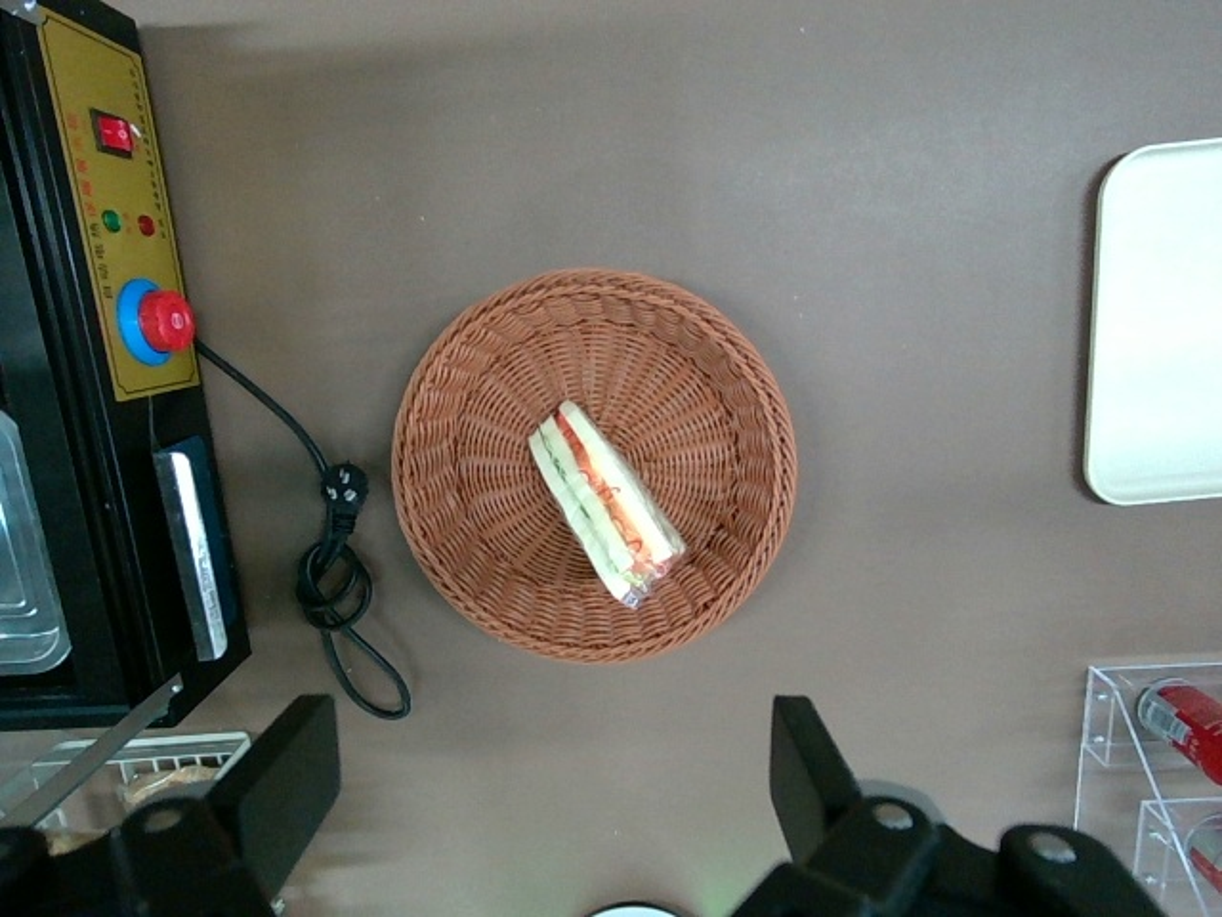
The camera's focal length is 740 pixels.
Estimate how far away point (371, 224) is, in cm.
55.2
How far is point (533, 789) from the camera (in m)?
0.662
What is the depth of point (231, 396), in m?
0.583
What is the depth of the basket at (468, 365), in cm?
53.4
